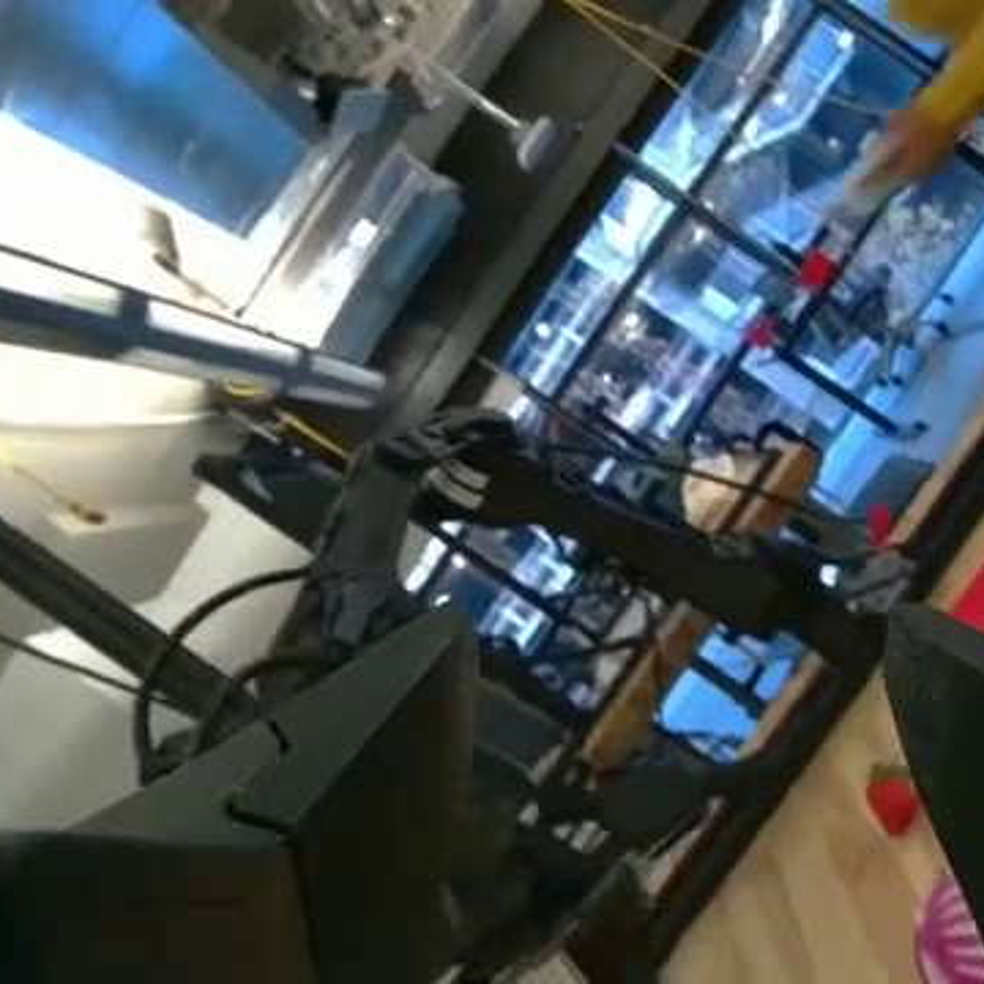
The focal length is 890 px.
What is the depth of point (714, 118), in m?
4.17
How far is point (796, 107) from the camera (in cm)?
415.7
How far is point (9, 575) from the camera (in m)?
0.78
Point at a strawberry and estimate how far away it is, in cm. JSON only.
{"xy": [895, 807], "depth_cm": 56.7}
